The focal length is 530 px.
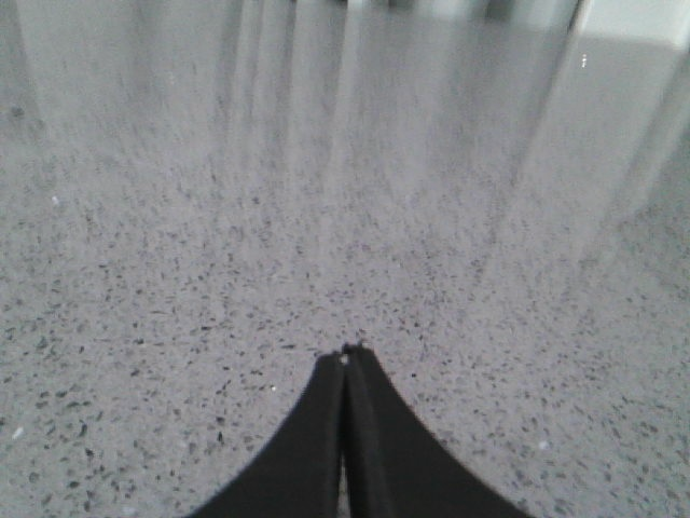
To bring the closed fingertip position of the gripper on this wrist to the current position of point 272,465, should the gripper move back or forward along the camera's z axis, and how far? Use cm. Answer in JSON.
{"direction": "back", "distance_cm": 4.5}

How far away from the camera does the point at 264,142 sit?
0.960ft

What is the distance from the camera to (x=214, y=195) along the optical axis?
0.24 meters

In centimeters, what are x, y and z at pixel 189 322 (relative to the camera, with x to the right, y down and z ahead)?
(-5.4, 2.5, 17.9)

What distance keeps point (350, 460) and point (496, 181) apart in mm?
225

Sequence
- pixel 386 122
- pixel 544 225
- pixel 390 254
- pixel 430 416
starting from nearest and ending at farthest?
1. pixel 430 416
2. pixel 390 254
3. pixel 544 225
4. pixel 386 122

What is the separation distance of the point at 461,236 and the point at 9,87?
0.27m

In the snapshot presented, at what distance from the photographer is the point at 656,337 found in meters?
0.20

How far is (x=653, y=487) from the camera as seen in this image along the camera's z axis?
0.496 ft

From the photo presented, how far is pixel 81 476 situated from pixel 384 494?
10.3 cm

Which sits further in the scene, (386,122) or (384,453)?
(386,122)

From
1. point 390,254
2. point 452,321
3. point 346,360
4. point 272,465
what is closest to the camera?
point 272,465

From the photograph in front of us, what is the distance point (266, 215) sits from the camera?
23.7 centimetres

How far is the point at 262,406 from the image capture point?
0.513 feet

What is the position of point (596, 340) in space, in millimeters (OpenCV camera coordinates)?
(92, 34, 198)

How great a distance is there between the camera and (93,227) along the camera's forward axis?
0.703 ft

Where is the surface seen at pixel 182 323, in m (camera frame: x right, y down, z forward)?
(-0.056, 0.025, 0.179)

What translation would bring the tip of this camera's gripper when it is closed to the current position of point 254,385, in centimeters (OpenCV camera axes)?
(-2.9, 1.0, 4.4)

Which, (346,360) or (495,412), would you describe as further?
(495,412)

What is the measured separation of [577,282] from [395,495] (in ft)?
0.61

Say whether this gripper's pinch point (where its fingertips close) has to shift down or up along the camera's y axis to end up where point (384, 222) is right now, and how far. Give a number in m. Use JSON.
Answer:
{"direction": "up", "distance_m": 0.043}

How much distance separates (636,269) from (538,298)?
0.194 ft

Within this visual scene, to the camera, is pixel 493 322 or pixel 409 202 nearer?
pixel 493 322

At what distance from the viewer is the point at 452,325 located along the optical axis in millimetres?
195

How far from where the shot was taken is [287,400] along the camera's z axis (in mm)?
159

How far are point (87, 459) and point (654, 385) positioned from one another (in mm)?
179

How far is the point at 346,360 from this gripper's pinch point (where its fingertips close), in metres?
0.01
